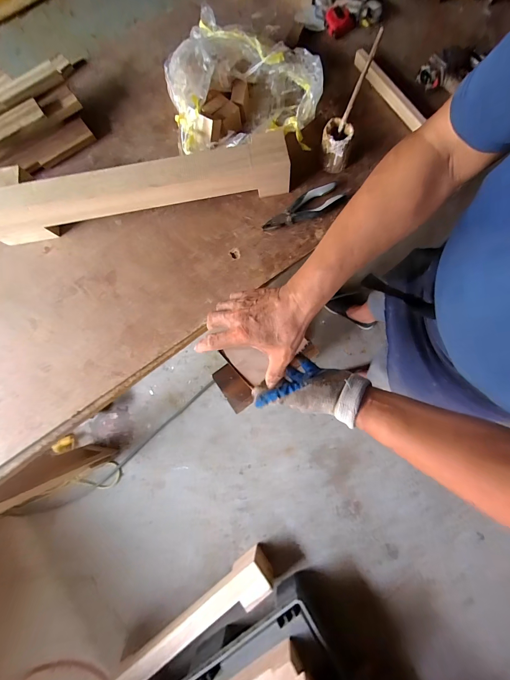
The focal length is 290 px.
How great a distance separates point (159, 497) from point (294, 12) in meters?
1.653

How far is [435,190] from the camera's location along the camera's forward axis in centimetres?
29.3

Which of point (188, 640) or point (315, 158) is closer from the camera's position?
point (315, 158)

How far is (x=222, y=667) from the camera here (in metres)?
1.112

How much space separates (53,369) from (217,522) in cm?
94.1

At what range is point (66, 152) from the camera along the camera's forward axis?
66.6cm

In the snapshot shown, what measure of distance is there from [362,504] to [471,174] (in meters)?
1.244

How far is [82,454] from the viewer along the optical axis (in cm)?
119.4

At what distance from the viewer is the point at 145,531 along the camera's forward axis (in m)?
1.308

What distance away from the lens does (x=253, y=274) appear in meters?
0.622

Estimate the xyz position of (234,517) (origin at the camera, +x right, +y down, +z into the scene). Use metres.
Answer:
(-0.074, 0.671, 1.268)

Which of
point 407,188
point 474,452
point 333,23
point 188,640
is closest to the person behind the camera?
point 407,188

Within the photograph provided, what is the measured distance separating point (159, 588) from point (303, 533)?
0.587 meters

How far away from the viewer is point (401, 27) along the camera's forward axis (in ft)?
2.015

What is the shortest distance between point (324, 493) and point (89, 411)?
97.2cm

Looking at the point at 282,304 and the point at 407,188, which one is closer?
the point at 407,188

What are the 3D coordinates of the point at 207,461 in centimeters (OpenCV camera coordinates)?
(-18.8, 47.5, 130.3)

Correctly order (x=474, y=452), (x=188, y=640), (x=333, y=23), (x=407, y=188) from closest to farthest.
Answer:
(x=407, y=188)
(x=474, y=452)
(x=333, y=23)
(x=188, y=640)

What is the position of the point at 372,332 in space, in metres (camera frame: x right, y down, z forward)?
(0.510, -0.050, 1.241)

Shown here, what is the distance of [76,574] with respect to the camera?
4.403ft

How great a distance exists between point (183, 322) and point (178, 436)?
0.830m

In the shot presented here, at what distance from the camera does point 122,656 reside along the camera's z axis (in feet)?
4.163

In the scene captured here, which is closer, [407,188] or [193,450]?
[407,188]
